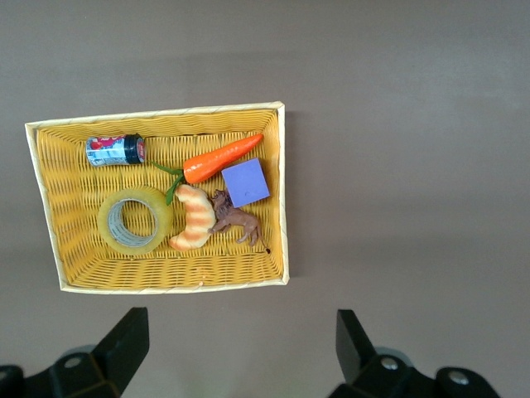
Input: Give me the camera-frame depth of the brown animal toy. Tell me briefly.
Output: Around 54 centimetres.
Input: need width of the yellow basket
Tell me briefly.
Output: Maybe 38 centimetres.
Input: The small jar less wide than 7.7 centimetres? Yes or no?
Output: yes
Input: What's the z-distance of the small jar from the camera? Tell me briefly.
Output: 50 centimetres from the camera.
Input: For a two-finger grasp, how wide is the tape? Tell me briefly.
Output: 12 centimetres or so.
